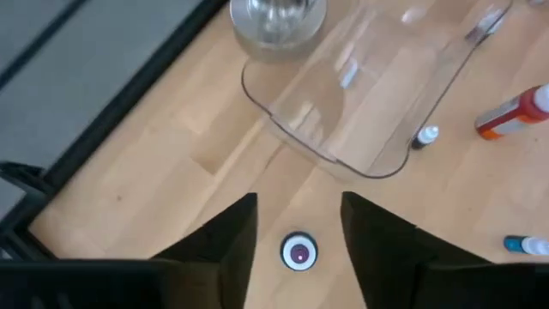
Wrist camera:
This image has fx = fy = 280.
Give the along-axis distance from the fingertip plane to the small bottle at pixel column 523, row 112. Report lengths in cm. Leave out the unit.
18.1
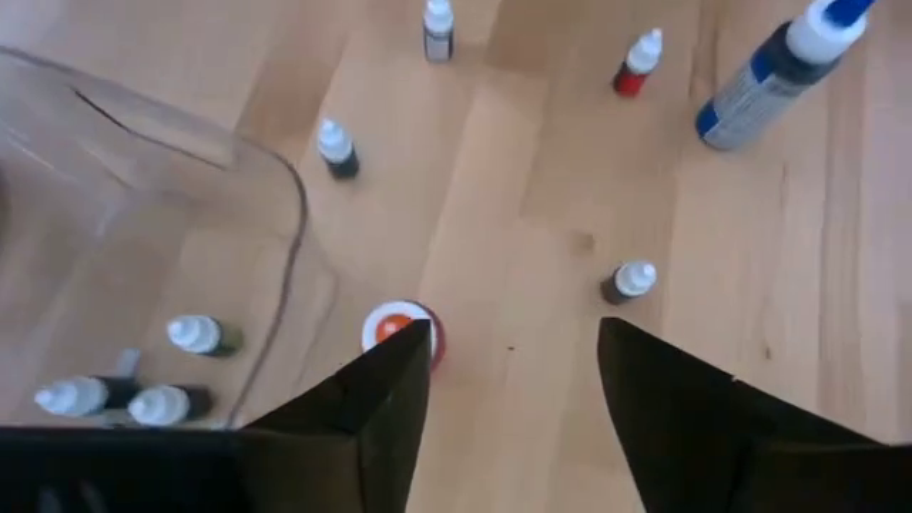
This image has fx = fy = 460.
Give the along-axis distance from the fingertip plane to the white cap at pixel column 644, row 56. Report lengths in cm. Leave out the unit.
23.0
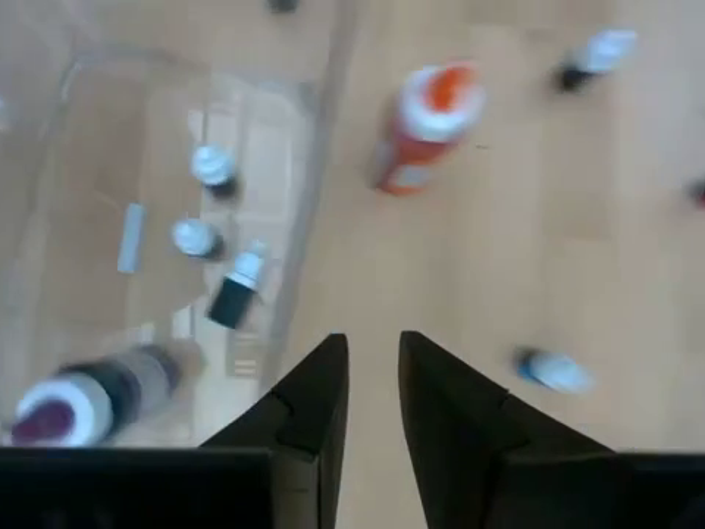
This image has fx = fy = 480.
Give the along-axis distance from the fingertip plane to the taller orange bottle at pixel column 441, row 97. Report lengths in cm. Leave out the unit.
10.0
